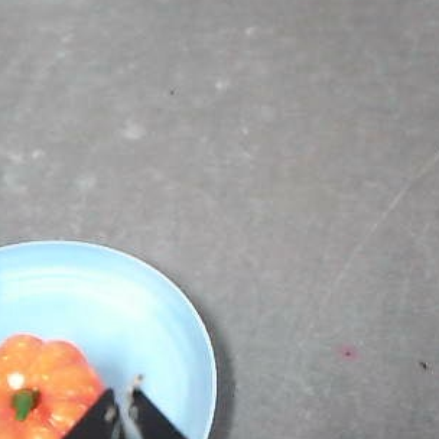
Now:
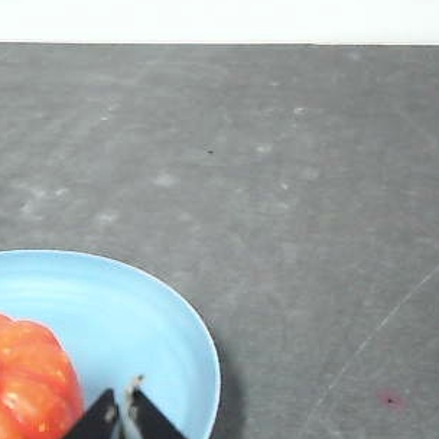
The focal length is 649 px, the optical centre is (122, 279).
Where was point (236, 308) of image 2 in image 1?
[216, 274]
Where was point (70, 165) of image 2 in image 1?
[38, 119]
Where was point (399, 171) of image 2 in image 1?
[348, 104]
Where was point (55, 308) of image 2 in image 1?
[60, 293]
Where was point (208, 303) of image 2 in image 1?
[191, 271]
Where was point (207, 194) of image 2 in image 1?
[175, 146]
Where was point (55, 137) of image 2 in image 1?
[17, 84]
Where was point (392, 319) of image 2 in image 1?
[347, 273]
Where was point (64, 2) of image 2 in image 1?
out of view
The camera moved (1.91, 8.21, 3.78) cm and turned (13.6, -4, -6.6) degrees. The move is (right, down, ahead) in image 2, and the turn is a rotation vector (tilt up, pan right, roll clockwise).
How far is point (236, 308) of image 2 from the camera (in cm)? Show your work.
Same point in image 1: (216, 274)
Lens distortion: small
Corrected for the turn = (216, 274) rotated by (-13.6, 4, 6.6) degrees = (257, 446)
Disparity in y = 446 - 308 = 138 px
Pixels from centre = 446 - 279 = 167 px
Depth = (focal length × move down - pixels from centre × move ahead) / disparity = (649 × 8.21 - 167 × 3.78) / 138 = (5328.29 - 631.26) / 138 = 4697.03 / 138 = 34.0 cm
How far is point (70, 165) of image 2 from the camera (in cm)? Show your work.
Same point in image 1: (38, 119)
Lens distortion: small
Corrected for the turn = (38, 119) rotated by (-13.6, 4, 6.6) degrees = (95, 271)
Disparity in y = 271 - 165 = 106 px
Pixels from centre = 271 - 279 = -8 px
Depth = (focal length × move down - pixels from centre × move ahead) / disparity = (649 × 8.21 - (-8) × 3.78) / 106 = (5328.29 - (-30.24)) / 106 = 5358.53 / 106 = 50.6 cm
